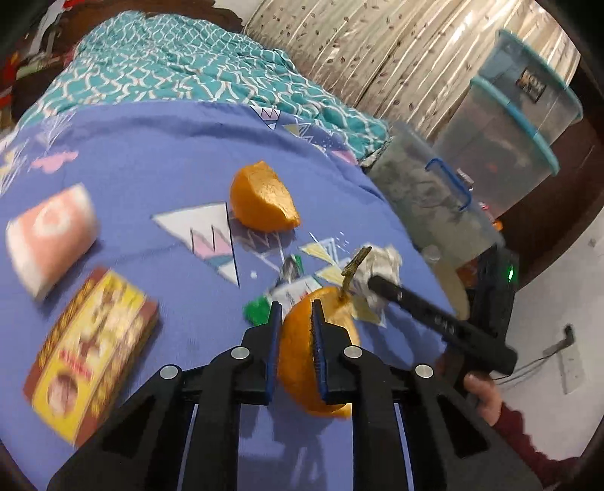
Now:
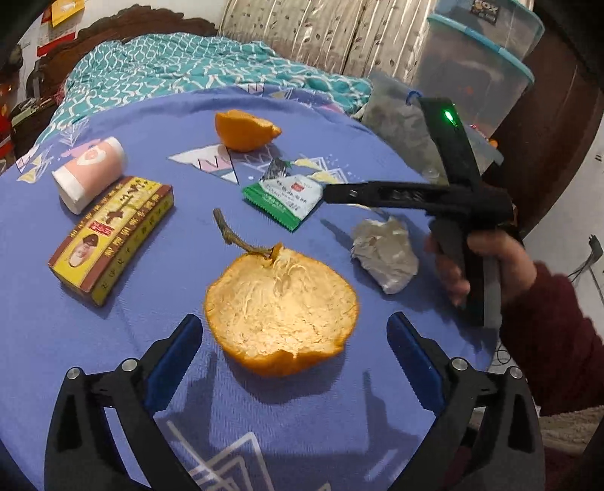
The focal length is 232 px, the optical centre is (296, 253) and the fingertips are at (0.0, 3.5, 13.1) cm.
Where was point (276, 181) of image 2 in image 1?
[285, 291]
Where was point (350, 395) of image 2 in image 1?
out of view
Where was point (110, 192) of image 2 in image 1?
[79, 290]
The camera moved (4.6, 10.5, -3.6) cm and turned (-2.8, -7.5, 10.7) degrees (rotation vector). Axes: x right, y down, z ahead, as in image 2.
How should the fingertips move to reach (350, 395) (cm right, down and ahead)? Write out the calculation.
Match in image 1: out of view, so can't triangulate
Depth by eye ≈ 13.9 cm
Right of the camera ≈ 3.8 cm
Down from the camera ≈ 10.0 cm
Offset = (right, down, depth) - fingertips = (3.8, 10.0, 13.9) - (0.0, 3.5, 13.1) = (3.8, 6.5, 0.8) cm
Between the fingers? no
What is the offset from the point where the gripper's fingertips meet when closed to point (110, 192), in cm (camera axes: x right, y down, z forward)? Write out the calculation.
Match in image 1: (79, 290)
Lens distortion: too large to triangulate
Depth by eye ≈ 15.8 cm
Right of the camera ≈ -17.2 cm
Down from the camera ≈ -5.7 cm
Offset = (right, down, depth) - fingertips = (-17.2, -5.7, 15.8) - (0.0, 3.5, 13.1) = (-17.2, -9.2, 2.7) cm
Between the fingers? no
